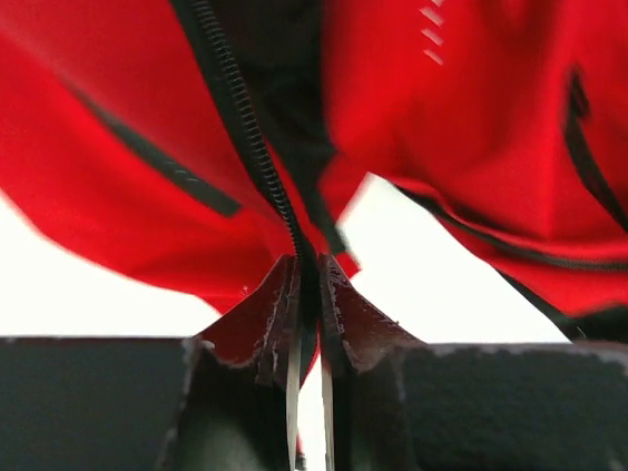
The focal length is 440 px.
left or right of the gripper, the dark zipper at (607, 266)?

right

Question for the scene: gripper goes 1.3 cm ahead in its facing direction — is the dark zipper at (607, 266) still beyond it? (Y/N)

Y

